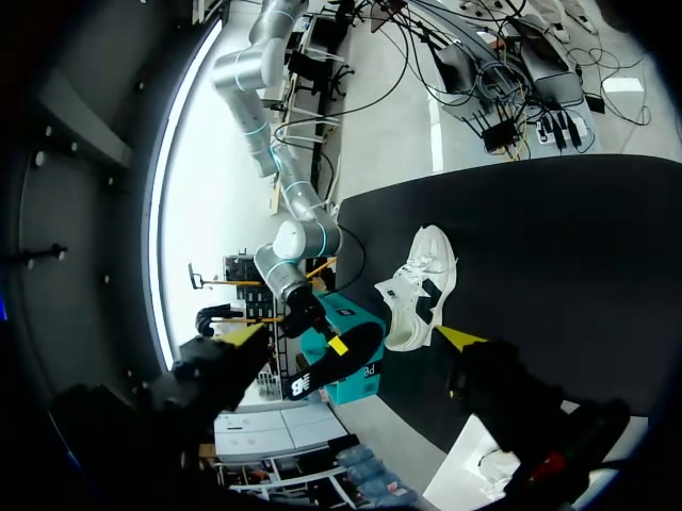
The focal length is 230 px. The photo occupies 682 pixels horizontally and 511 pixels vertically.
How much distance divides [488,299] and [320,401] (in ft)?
11.27

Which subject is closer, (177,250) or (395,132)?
(395,132)

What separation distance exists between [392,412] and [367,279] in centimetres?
174.3

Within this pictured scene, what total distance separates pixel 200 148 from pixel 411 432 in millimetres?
4247

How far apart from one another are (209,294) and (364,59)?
12.955ft

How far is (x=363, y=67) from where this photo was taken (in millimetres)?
2219

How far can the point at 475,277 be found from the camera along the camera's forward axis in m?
0.39

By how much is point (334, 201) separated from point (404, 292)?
8.534ft

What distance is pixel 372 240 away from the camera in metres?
0.73

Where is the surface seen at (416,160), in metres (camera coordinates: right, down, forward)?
(0.537, -0.693, 1.571)

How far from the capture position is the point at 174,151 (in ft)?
7.58

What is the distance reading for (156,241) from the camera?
7.137 ft

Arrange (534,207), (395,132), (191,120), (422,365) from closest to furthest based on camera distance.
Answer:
(534,207)
(422,365)
(395,132)
(191,120)

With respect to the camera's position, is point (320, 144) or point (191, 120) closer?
point (191, 120)

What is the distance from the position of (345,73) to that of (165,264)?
149.96 inches

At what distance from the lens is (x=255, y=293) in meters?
2.74

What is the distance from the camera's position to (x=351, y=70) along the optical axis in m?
2.49

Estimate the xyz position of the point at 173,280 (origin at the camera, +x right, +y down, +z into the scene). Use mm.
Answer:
(-2495, 437, 2507)

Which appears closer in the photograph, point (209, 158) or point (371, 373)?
point (371, 373)

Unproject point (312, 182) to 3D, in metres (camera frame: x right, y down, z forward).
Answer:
(-0.535, -1.085, 3.456)

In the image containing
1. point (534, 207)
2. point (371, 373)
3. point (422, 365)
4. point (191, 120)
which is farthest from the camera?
point (191, 120)

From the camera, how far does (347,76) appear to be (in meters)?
2.61

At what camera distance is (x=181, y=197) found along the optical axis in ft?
8.15
